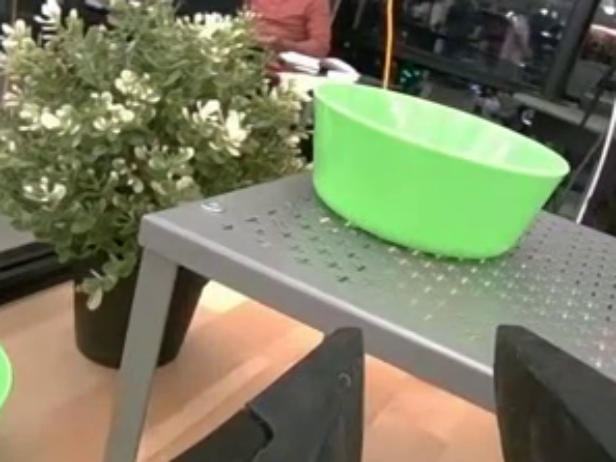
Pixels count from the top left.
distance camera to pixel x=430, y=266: 26.2 cm
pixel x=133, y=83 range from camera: 32.4 cm
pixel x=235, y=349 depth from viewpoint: 46.9 cm
